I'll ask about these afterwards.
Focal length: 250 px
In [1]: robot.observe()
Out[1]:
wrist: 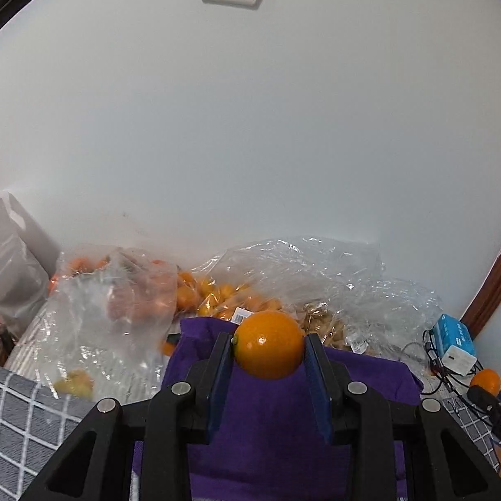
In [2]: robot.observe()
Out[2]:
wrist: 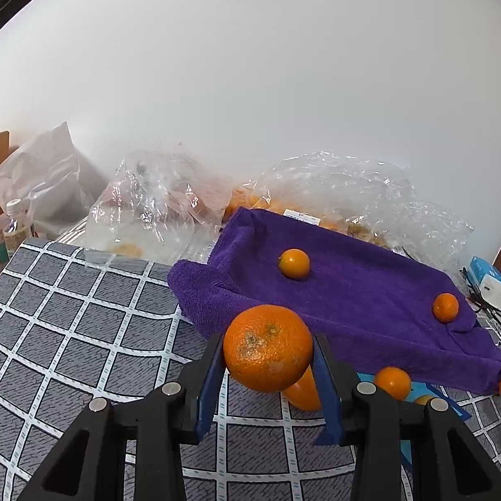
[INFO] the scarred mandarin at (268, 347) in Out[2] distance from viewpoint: 4 inches
